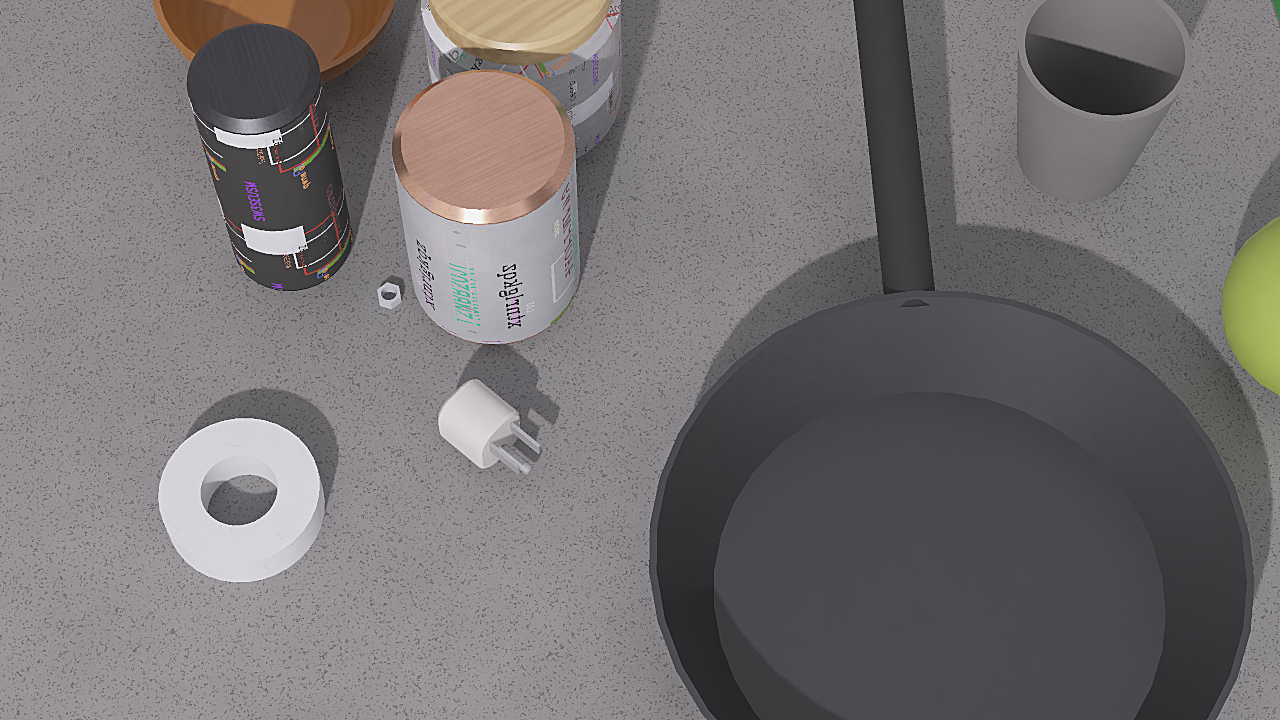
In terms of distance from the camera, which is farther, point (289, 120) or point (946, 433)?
point (946, 433)

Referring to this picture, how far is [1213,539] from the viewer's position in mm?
978

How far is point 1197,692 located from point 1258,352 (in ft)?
0.49

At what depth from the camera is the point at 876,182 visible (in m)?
1.04

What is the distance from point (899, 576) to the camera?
1001 millimetres

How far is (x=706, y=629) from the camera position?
979mm

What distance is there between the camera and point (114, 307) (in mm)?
1064

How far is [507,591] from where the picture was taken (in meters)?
1.00

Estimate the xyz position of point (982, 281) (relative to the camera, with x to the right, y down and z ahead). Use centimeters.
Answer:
(15.2, -3.5, 107.1)

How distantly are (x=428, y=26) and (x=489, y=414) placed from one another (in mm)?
172

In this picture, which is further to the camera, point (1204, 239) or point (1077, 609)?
point (1204, 239)

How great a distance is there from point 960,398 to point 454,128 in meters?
0.25

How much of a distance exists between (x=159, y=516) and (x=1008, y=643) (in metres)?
0.36

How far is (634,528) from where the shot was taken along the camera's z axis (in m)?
1.01

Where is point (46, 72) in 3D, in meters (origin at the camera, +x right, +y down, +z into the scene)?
(-0.275, -0.133, 1.122)

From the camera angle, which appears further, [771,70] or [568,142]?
[771,70]

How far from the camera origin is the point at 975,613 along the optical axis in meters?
0.99

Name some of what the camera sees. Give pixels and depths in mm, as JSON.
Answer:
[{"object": "nut", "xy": [386, 289], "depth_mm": 1065}, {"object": "cup", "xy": [1095, 78], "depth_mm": 1092}]
